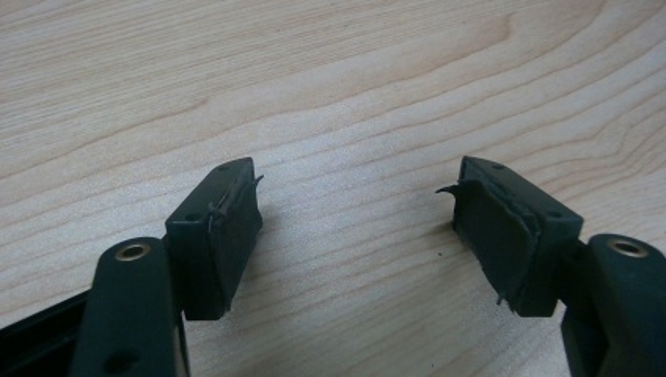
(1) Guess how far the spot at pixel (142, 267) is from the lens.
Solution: Roughly 62mm from the viewpoint.
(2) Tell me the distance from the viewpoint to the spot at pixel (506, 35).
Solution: Around 147mm.
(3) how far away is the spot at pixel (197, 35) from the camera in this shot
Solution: The spot at pixel (197, 35) sits about 145mm away.
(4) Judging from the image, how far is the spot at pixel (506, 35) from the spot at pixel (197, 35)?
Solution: I'd say 133mm.
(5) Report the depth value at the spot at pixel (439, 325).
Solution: Around 95mm.
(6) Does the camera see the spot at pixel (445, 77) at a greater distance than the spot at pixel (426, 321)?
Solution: yep
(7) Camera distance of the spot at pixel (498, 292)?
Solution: About 78mm from the camera.
